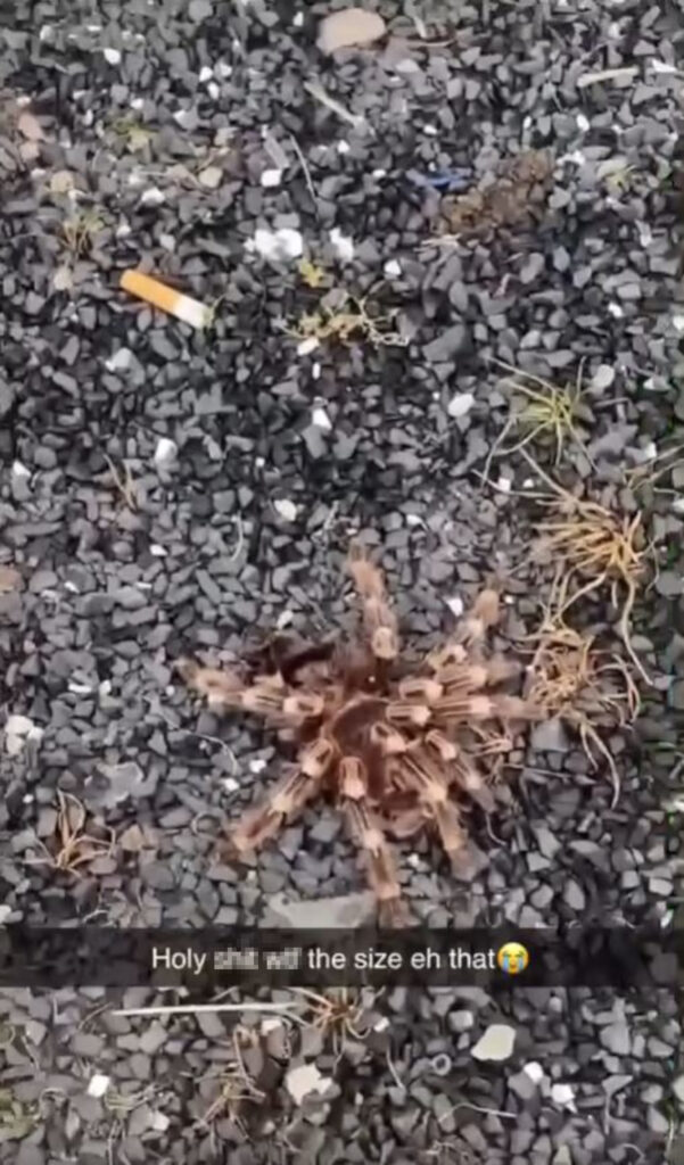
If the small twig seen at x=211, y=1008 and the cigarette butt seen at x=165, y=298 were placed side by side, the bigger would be the small twig.
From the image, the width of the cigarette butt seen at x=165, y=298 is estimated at 7 mm.
